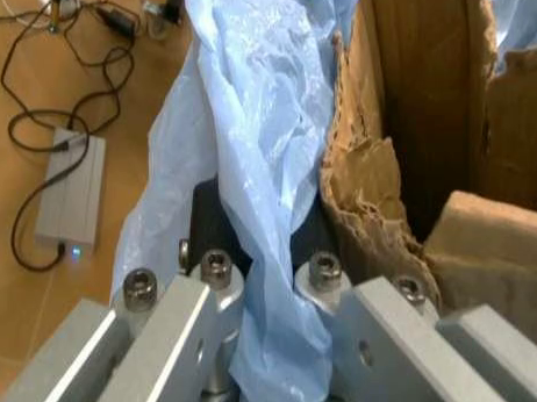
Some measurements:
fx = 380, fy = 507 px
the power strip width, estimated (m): 0.123
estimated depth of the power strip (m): 0.921
